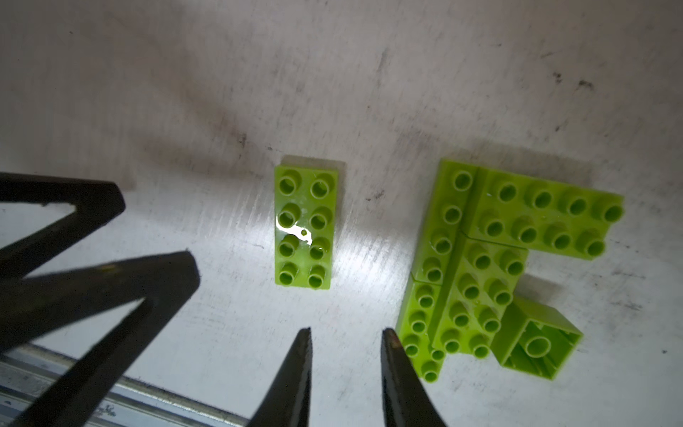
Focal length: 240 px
1. How far away from the viewer does the spot at column 336, row 54 sit?
A: 4.6 inches
B: 7.6 inches
A: 4.6 inches
2. From the camera, how far is the spot at column 341, row 204?
A: 15.4 inches
B: 5.3 inches
C: 9.0 inches
B: 5.3 inches
3. depth of the spot at column 163, row 137
A: 0.9 inches
B: 5.0 inches
C: 1.6 inches
D: 2.8 inches
B: 5.0 inches
4. Compute the depth of the spot at column 250, row 66 in camera coordinates.
A: 4.6 inches
B: 2.1 inches
A: 4.6 inches
5. The spot at column 328, row 233 closer than 6.6 inches to the lens?
A: Yes
B: No
A: Yes
6. Compute the depth of the spot at column 150, row 17 in camera coordinates.
A: 8.1 inches
B: 4.4 inches
C: 14.9 inches
D: 27.3 inches
B: 4.4 inches
7. Work out how far the spot at column 333, row 176 is from the camera's viewpoint.
A: 7.0 inches
B: 4.7 inches
C: 3.2 inches
B: 4.7 inches
